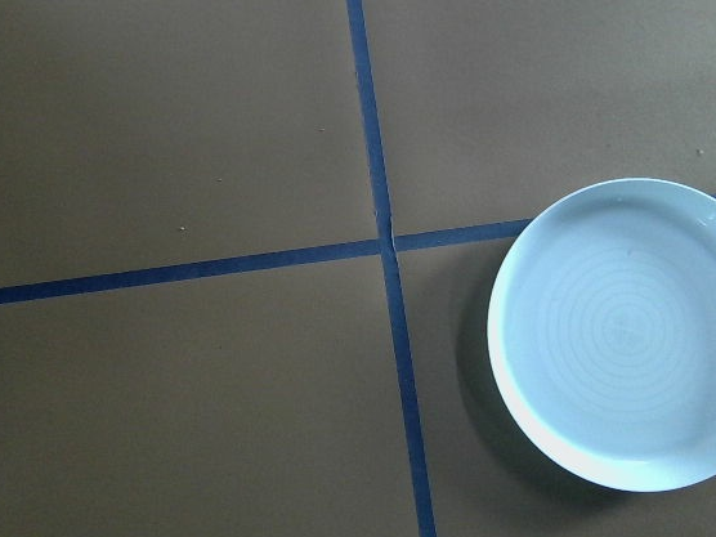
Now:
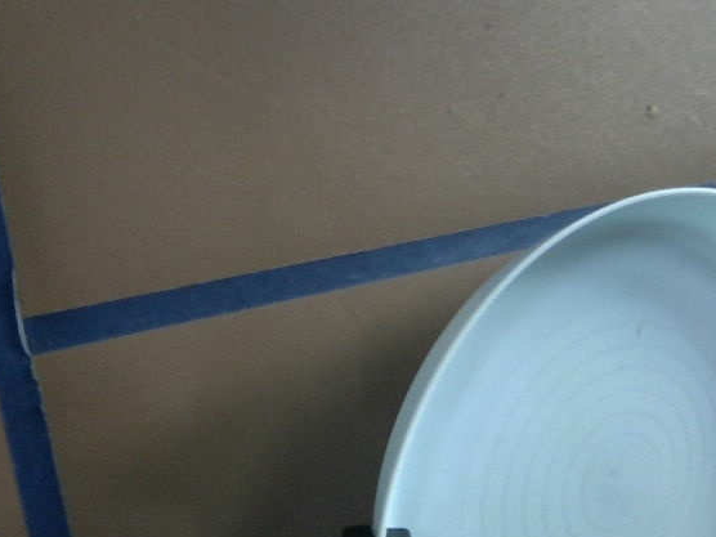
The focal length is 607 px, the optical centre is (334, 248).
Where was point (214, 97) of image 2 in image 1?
[468, 152]
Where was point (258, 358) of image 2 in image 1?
[485, 269]
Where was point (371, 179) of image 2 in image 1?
[541, 187]
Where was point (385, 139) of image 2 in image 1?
[549, 169]
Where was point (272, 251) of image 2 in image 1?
[493, 219]
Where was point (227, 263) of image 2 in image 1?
[473, 223]
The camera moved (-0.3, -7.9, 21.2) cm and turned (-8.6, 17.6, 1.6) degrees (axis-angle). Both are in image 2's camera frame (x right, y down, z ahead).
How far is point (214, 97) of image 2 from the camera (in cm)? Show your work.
Same point in image 1: (468, 152)
Lens distortion: small
Without the rotation = (468, 152) rotated by (8.6, -17.6, -1.6) degrees = (276, 57)
Disparity in x = 276 - 214 = 62 px
Pixels from centre = 276 - 334 = -58 px
Depth = (focal length * move right - pixels from centre * move ahead) / disparity = (607 * (-0.3) - (-58) * 21.2) / 62 = (-182.1 - (-1229.6)) / 62 = 1047.5 / 62 = 16.9 cm
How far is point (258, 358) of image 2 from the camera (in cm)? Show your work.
Same point in image 1: (485, 269)
Lens distortion: small
Without the rotation = (485, 269) rotated by (8.6, -17.6, -1.6) degrees = (295, 176)
Disparity in y = 176 - 358 = -182 px
Pixels from centre = 176 - 248 = -72 px
Depth = (focal length * move down - pixels from centre * move ahead) / disparity = (607 * (-7.9) - (-72) * 21.2) / (-182) = (-4795.3 - (-1526.4)) / (-182) = -3268.9 / (-182) = 18.0 cm
